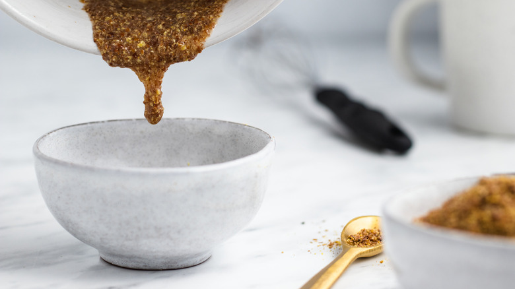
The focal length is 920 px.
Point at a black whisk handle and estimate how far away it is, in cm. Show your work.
Location: (365, 121)
Endpoints: (317, 90), (409, 149)
Size in pixels = sqrt((409 - 317)^2 + (149 - 90)^2) = 109 px
Actual size ≈ 8.2 cm
Depth = focal length * actual size / size in pixels = 920 * 8.2 / 109 = 69.2 cm
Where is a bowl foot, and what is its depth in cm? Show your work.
Location: (155, 260)
Endpoints: (105, 260), (208, 258)
Size in pixels = sqrt((208 - 105)^2 + (260 - 258)^2) = 103 px
Actual size ≈ 5.0 cm
Depth = focal length * actual size / size in pixels = 920 * 5.0 / 103 = 44.7 cm
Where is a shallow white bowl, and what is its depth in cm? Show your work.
Location: (154, 186)
Endpoints: (41, 188), (265, 184)
Size in pixels = sqrt((265 - 41)^2 + (188 - 184)^2) = 224 px
Actual size ≈ 10.5 cm
Depth = focal length * actual size / size in pixels = 920 * 10.5 / 224 = 43.1 cm
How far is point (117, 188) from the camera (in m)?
0.415
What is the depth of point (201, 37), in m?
0.499
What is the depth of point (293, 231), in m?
0.507
